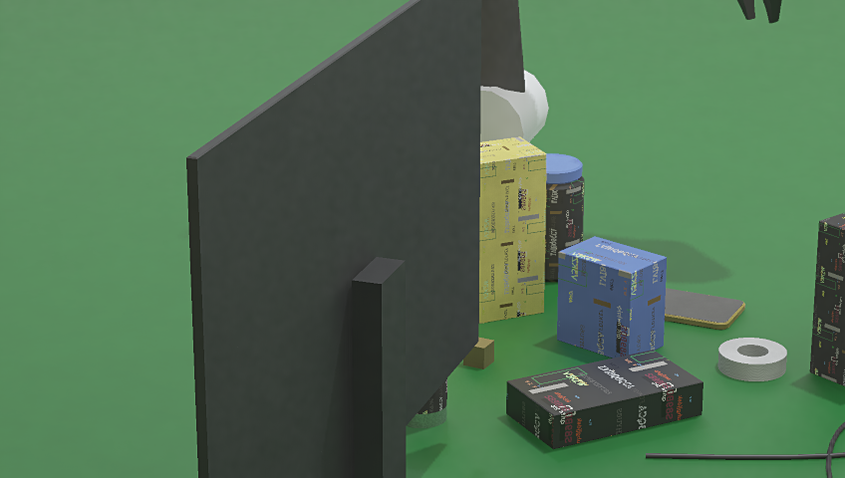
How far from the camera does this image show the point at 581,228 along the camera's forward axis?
262.5 cm

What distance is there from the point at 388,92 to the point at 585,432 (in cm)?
48.5

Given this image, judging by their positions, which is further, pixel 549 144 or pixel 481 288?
pixel 549 144

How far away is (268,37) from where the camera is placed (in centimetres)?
358.4

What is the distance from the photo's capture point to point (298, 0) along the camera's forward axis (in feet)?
12.435

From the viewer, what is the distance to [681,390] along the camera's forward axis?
2.278m

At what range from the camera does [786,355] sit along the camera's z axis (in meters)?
2.395

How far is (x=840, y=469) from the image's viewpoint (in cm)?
218.8

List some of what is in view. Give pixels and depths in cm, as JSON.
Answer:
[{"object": "box", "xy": [604, 398], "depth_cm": 225.0}]

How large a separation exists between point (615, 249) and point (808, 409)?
0.273m

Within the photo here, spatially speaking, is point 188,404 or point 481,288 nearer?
point 188,404

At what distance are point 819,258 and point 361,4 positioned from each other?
155.1 centimetres

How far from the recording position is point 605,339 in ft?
7.973

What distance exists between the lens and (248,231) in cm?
166.5

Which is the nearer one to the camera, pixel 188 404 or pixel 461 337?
pixel 461 337

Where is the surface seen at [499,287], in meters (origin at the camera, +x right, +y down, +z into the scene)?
(0.082, 0.051, 2.514)

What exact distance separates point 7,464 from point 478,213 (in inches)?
19.58

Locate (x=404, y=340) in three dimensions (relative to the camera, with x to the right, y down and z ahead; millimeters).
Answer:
(-15, 83, 1935)
